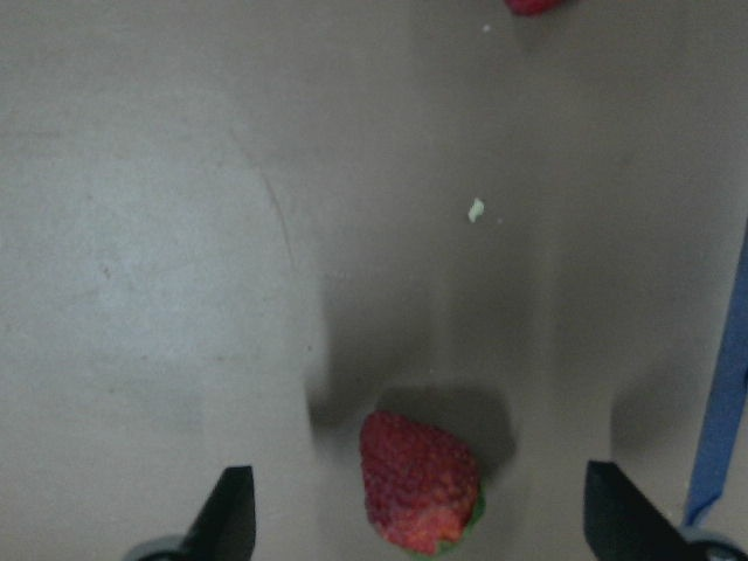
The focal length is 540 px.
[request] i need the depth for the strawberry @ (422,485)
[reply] 13.7 cm
